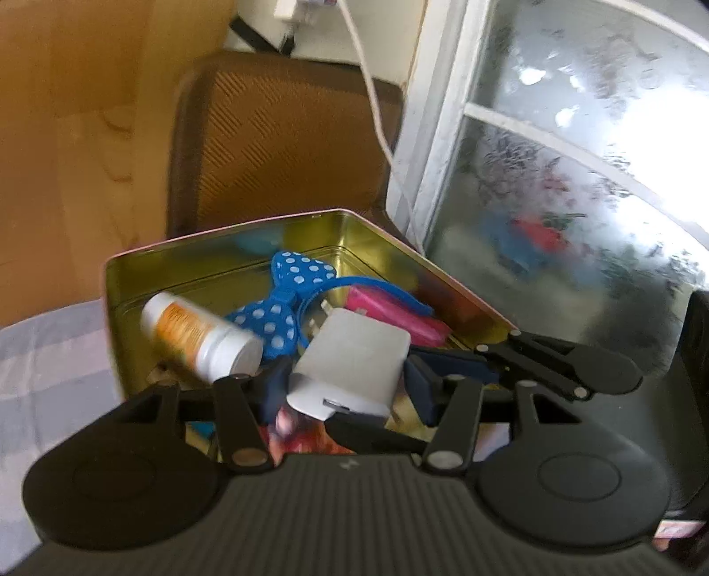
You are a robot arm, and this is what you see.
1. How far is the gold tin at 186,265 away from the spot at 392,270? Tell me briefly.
Straight line: 23.0 cm.
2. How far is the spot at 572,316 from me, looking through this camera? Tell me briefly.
Estimated at 43.9 cm.
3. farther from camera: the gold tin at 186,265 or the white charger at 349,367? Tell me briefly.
That would be the gold tin.
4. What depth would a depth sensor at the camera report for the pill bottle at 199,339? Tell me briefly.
I'd say 22.2 cm.
